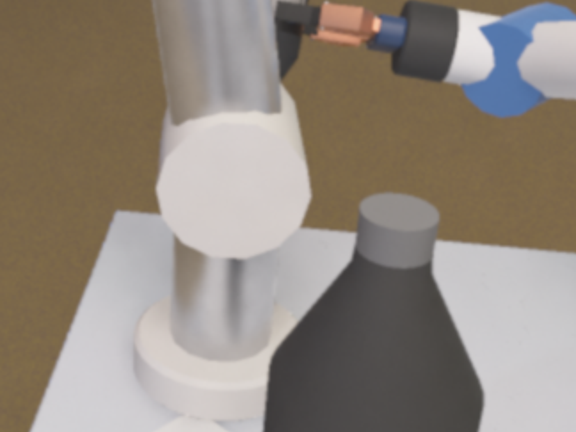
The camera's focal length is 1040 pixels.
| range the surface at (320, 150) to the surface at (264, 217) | 227.0 cm. |
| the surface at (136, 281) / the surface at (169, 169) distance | 26.6 cm. |
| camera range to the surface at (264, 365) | 77.1 cm. |
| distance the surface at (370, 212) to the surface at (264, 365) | 39.1 cm. |
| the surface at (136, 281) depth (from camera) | 91.9 cm. |
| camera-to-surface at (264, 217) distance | 69.6 cm. |
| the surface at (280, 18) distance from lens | 93.0 cm. |
